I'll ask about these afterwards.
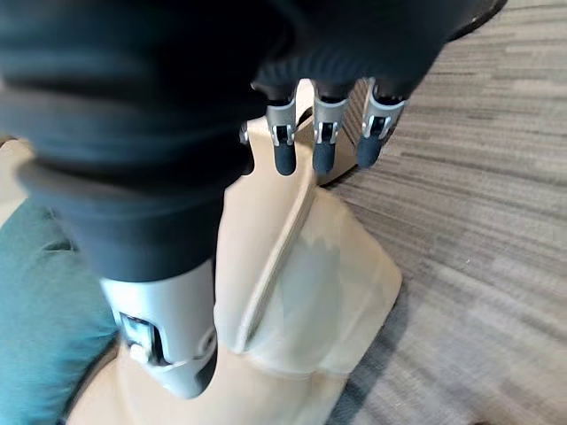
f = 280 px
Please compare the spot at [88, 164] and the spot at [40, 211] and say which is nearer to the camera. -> the spot at [88, 164]
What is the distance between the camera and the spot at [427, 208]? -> Estimated at 66.2 cm.
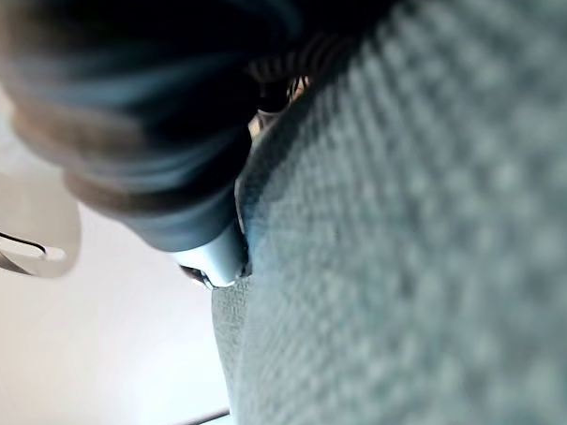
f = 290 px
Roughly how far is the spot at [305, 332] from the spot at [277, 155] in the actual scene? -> The distance is about 4.1 cm.
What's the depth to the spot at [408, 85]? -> It's about 4.5 cm away.
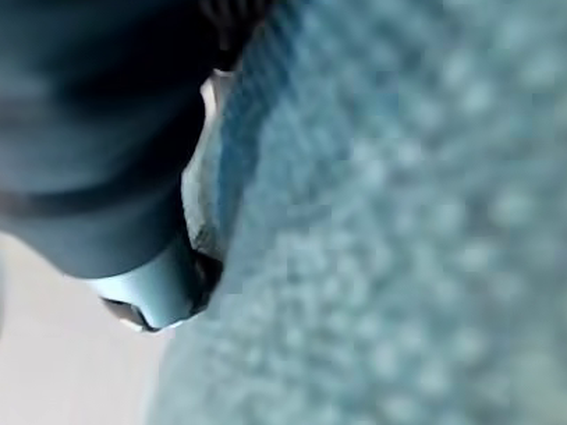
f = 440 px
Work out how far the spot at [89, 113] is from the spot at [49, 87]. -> It comes to 0.5 cm.
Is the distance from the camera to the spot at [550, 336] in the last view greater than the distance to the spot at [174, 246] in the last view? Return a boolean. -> False
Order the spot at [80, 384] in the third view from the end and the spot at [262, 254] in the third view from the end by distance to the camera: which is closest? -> The closer one is the spot at [262, 254] in the third view from the end.
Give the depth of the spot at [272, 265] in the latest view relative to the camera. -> The depth is 6.9 cm.
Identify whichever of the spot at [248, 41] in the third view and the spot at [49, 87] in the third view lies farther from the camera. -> Probably the spot at [248, 41] in the third view.
